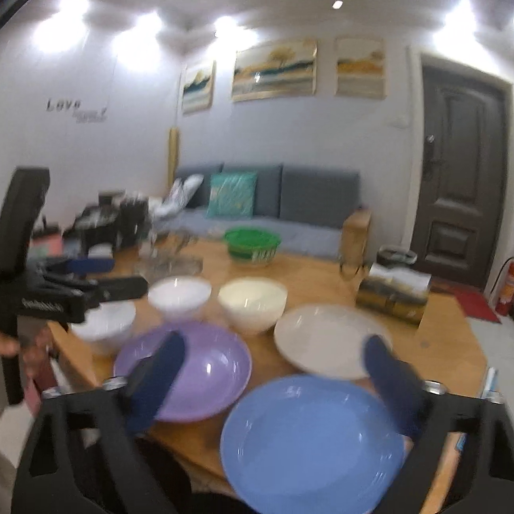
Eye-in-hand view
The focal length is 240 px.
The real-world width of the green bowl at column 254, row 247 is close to 0.15 m.
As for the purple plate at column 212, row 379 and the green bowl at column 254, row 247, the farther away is the green bowl.
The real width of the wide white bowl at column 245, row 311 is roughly 0.11 m.
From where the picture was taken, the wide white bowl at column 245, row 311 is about 0.38 m away.
